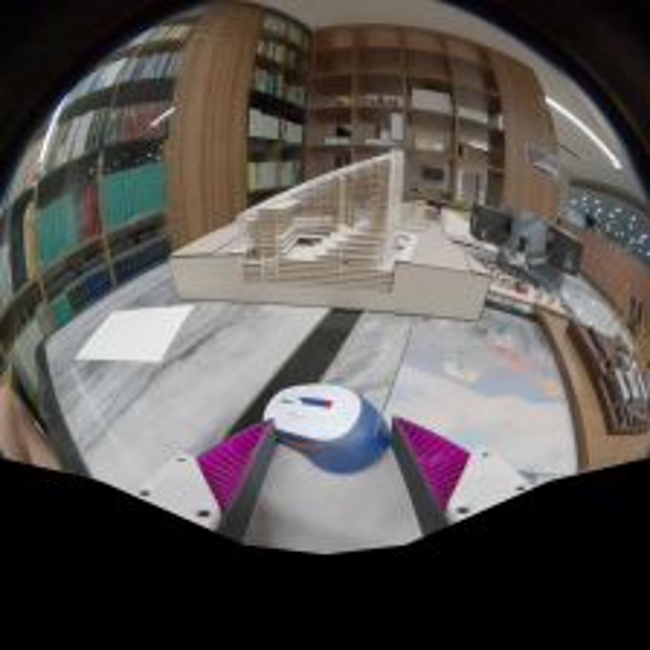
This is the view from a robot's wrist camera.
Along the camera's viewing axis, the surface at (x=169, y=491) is 7 centimetres out.
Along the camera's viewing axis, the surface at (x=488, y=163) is 210 centimetres out.
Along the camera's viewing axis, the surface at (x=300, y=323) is 36 centimetres out.
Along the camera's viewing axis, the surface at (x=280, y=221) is 34 centimetres out.
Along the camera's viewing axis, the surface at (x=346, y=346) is 32 centimetres out.
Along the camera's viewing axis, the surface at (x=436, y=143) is 228 centimetres out.
